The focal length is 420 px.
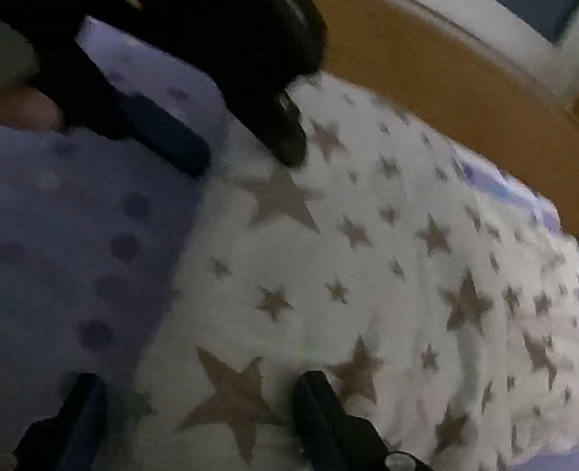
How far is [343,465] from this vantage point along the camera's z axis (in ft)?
0.25

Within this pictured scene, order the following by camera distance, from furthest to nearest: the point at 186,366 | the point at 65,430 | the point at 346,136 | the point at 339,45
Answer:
the point at 339,45
the point at 346,136
the point at 186,366
the point at 65,430

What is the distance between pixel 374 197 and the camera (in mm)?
171

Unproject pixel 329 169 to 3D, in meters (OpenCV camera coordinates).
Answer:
(0.017, -0.026, 0.170)

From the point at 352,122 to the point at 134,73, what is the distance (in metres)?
0.12

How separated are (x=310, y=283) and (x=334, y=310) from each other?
1.1cm

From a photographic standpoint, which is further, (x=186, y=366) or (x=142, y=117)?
(x=142, y=117)

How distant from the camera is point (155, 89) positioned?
213 millimetres

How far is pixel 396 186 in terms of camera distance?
0.18 meters

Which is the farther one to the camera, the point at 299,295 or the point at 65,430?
the point at 299,295

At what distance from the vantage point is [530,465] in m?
0.16

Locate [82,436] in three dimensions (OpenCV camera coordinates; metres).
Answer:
(-0.045, 0.045, 0.079)

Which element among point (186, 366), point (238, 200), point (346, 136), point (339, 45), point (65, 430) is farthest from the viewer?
point (339, 45)

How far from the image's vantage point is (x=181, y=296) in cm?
11.5

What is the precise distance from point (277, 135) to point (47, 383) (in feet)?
0.37

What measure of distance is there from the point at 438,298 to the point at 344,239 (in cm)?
4.3

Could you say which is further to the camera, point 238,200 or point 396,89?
point 396,89

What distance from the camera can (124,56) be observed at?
0.22m

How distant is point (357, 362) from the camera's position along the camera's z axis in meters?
0.12

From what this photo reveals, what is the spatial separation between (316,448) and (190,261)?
65 mm

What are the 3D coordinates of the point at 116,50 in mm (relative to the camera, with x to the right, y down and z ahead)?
(-98, -114, 221)

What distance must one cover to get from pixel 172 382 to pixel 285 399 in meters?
0.03

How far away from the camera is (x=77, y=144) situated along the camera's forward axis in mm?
163
